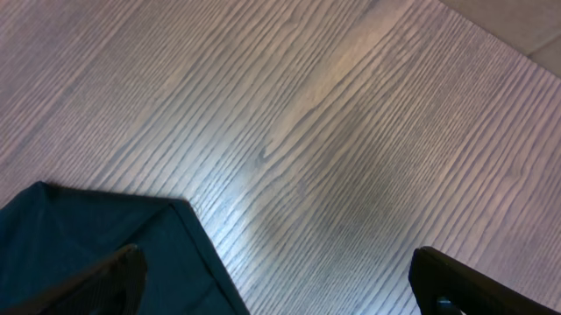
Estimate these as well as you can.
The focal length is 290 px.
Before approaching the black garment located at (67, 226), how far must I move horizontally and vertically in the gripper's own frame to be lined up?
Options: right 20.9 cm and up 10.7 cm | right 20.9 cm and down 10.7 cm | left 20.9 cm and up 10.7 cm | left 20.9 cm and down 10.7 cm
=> left 20.9 cm and down 10.7 cm
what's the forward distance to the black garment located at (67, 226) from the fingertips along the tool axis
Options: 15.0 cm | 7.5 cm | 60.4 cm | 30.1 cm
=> 15.0 cm
